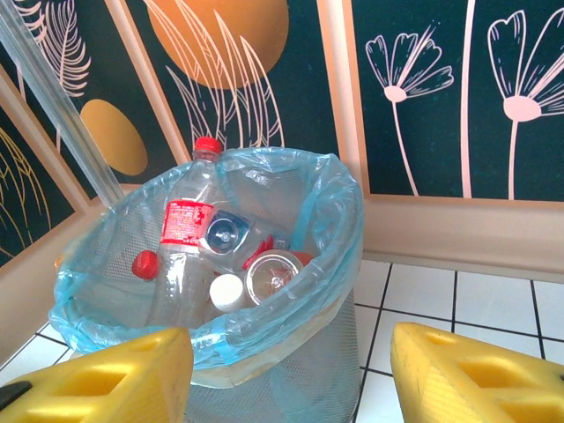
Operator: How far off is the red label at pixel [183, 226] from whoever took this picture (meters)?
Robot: The camera is 0.351m from the red label at pixel [183, 226].
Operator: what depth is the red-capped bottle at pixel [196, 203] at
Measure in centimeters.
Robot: It's 36.1cm away.
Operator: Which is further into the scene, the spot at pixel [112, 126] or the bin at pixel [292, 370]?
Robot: The spot at pixel [112, 126] is the farther one.
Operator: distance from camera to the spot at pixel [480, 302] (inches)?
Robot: The depth is 19.5in.
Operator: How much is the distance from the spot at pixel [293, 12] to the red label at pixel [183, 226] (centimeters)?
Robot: It comes to 31.3cm.
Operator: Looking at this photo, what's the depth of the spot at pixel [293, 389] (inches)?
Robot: Maybe 11.2in.
